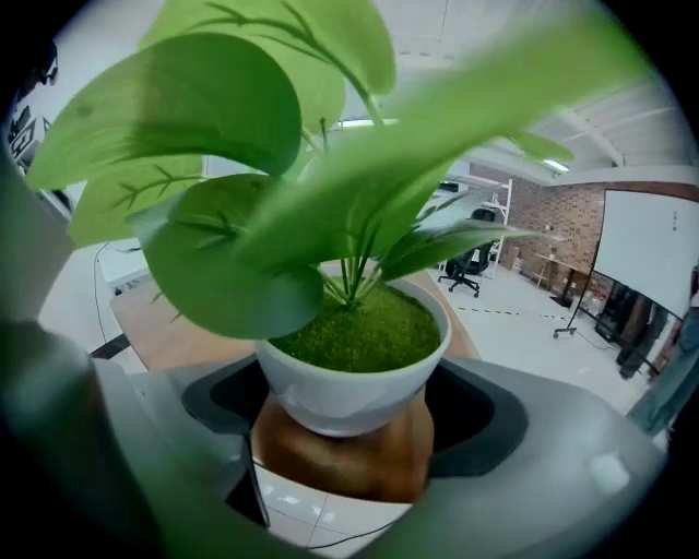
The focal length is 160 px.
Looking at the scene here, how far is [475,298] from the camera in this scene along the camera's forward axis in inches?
75.41

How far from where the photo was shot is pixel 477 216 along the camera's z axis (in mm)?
1648

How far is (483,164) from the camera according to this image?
2.615m

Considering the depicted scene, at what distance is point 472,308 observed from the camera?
1720 mm
